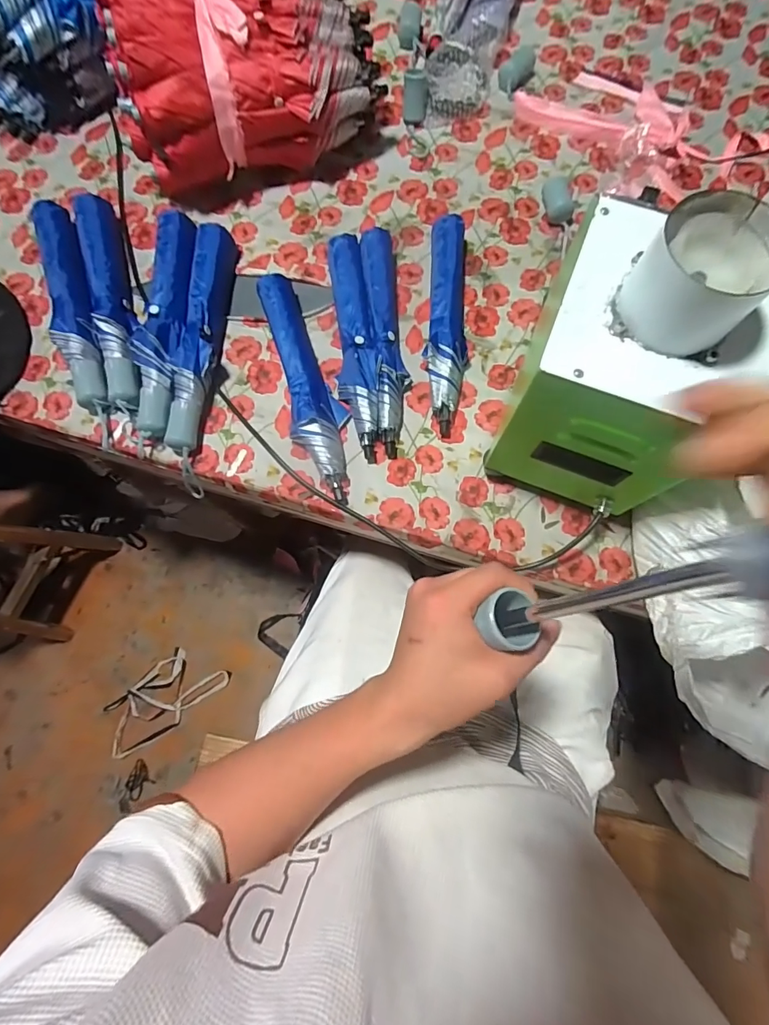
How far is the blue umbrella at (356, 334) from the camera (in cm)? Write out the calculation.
Opposite edges: (349, 234), (365, 458)
Real size ≈ 30.9 cm
Size in the image = √((365 - 349)² + (458 - 234)²) = 225 px
Focal length ≈ 440 px
Depth = focal length × real size / size in the image = 440 × 30.9 / 225 = 60.4 cm
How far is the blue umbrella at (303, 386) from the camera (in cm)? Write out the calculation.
Opposite edges: (284, 276), (337, 500)
Real size ≈ 30.9 cm
Size in the image = √((337 - 284)² + (500 - 276)²) = 230 px
Depth = focal length × real size / size in the image = 440 × 30.9 / 230 = 59.1 cm
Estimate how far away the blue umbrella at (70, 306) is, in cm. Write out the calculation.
Opposite edges: (47, 200), (88, 412)
Real size ≈ 30.8 cm
Size in the image = √((88 - 47)² + (412 - 200)²) = 216 px
Depth = focal length × real size / size in the image = 440 × 30.8 / 216 = 62.7 cm
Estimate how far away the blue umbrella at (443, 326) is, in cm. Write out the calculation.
Opposite edges: (446, 215), (446, 439)
Real size ≈ 31.3 cm
Size in the image = 439 - 215 = 224 px
Depth = focal length × real size / size in the image = 440 × 31.3 / 224 = 61.5 cm
